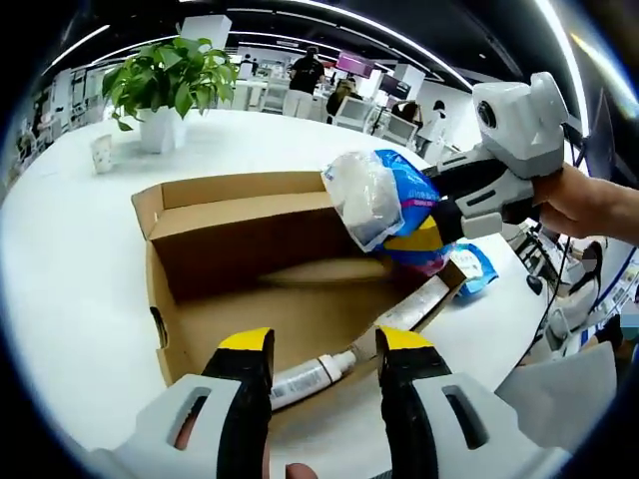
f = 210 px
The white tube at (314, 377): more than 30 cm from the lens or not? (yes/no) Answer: No.
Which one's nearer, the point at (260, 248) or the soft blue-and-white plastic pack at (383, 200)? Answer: Closer: the soft blue-and-white plastic pack at (383, 200)
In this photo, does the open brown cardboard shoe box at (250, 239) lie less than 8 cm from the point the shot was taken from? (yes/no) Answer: No.
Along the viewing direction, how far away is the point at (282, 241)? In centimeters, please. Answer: Looks like 22.0 cm.
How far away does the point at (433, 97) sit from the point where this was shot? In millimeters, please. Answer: The depth is 4650 mm.
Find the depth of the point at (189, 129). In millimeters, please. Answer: 532 mm.
